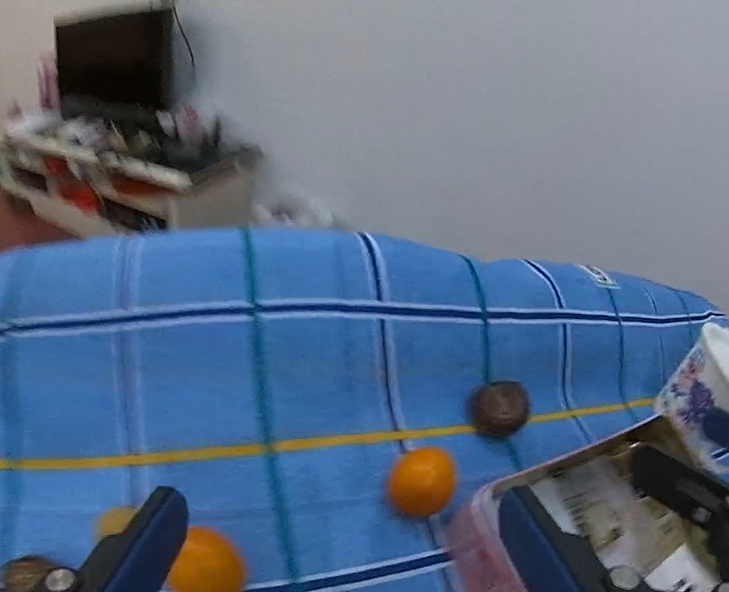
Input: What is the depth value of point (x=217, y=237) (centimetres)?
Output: 26.7 cm.
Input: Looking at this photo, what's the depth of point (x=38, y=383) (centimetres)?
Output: 18.7 cm.
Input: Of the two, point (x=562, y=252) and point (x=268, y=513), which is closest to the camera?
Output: Point (x=268, y=513).
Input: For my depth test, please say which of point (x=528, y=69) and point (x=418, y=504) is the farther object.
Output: Point (x=528, y=69).
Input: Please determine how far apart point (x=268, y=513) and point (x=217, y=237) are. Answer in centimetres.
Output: 17.6 cm.
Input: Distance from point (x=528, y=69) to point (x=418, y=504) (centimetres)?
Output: 114.6 cm.
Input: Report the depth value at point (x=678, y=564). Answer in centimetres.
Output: 20.8 cm.
